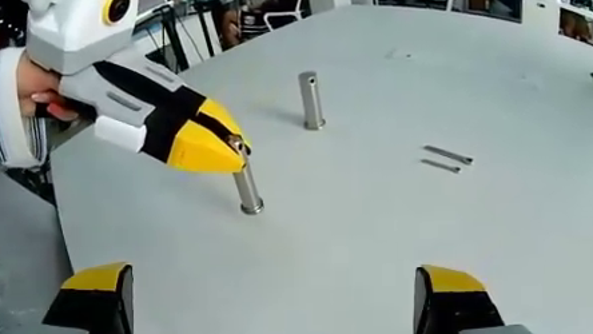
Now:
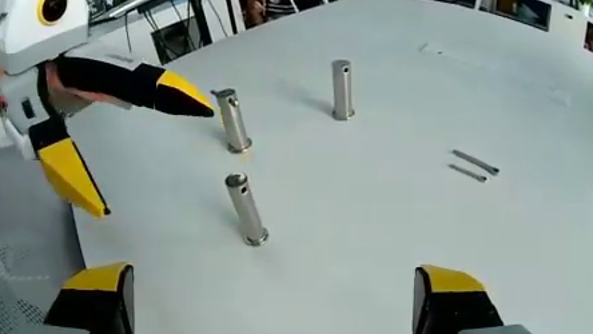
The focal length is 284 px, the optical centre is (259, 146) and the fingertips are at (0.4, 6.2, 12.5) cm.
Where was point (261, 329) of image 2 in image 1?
[254, 331]
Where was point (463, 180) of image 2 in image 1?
[436, 173]
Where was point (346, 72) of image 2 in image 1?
[313, 83]
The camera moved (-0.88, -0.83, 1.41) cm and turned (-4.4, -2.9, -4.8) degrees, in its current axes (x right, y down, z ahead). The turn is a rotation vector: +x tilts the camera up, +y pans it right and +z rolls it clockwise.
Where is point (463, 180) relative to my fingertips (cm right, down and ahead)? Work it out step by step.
Match in image 1: (436, 173)
Lens distortion: significant, but it mostly cancels in the depth
Without the rotation = (436, 173) rotated by (4.4, 2.9, 4.8) degrees = (453, 167)
Shift in y = 167 - 180 = -13 px
Pixels from centre = 167 - 146 = 21 px
Depth = (focal length · move down - pixels from centre · move ahead) / shift = (284 · (-0.83) - 21 · 1.41) / (-13) = (-235.72 - 29.61) / (-13) = -265.33 / (-13) = 20.4 cm
Right of the camera ≈ 18.1 cm
Down from the camera ≈ 3.0 cm
From the fingertips = (right, down, depth) - fingertips = (18.1, 3.0, 20.4) - (0.4, 6.2, 12.5) = (17.7, -3.2, 7.9) cm
Between the fingers? no
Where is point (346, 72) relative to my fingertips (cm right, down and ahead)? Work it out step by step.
Match in image 1: (313, 83)
Lens distortion: too large to triangulate
Depth by eye ≈ 27.4 cm
Right of the camera ≈ 8.9 cm
Down from the camera ≈ -7.5 cm
From the fingertips = (right, down, depth) - fingertips = (8.9, -7.5, 27.4) - (0.4, 6.2, 12.5) = (8.5, -13.7, 14.9) cm
Between the fingers? no
